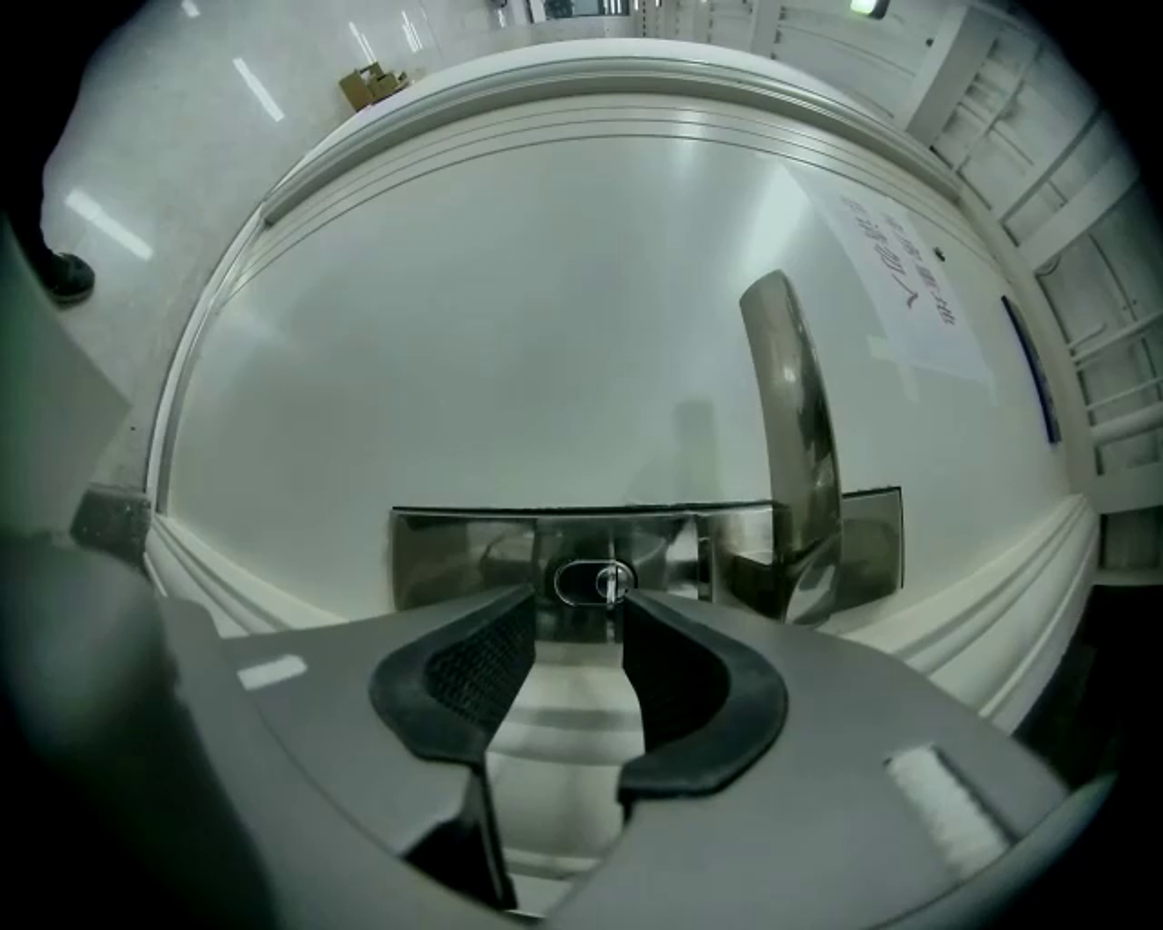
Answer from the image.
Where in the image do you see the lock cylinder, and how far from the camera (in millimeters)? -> 576,580, 128 mm
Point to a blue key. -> can't see any blue key
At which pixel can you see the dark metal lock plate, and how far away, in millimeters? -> 453,553, 137 mm
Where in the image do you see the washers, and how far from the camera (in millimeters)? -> not visible
